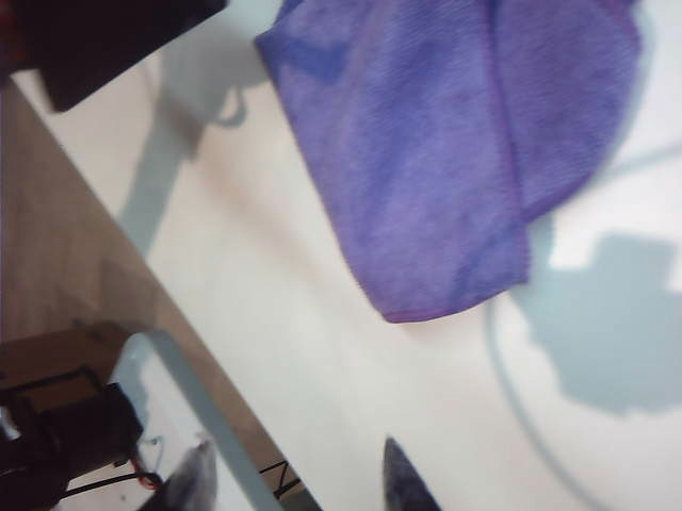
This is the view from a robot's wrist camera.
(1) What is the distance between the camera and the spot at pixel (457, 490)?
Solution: ~22.9 cm
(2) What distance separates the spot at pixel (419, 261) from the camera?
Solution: ~19.8 cm
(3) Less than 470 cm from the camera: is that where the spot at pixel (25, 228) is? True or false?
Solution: true
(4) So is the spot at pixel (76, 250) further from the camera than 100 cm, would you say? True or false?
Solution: true
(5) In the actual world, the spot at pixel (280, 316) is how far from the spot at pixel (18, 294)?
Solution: ~316.4 cm
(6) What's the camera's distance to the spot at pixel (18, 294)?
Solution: ~283.4 cm
